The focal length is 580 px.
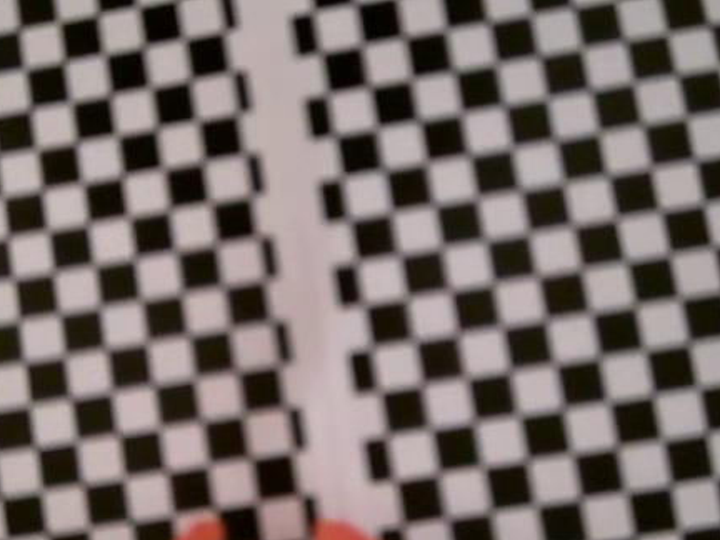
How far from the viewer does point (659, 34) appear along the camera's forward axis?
0.309 feet

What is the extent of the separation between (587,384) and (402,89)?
0.05m

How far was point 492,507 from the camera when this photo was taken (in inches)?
3.63

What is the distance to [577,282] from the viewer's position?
3.66 inches

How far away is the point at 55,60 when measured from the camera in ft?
0.28

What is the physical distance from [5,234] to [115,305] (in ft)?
0.07

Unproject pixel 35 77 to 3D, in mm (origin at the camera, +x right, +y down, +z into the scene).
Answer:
(-50, -30, 85)

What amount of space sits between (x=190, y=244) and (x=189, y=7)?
0.04m

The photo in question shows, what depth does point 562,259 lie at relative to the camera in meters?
0.09

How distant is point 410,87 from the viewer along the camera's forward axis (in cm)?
9.1

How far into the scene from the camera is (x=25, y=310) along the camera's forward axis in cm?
8.5

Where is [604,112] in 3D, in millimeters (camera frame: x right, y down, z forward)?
(37, -24, 93)

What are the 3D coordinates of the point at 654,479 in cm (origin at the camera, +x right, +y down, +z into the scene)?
(4.4, 3.2, 9.4)

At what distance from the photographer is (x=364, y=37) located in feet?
0.29

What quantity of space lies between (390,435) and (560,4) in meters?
0.07

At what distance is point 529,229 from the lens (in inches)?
3.64

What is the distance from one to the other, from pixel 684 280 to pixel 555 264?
20 mm

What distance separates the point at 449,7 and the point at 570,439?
0.07 m
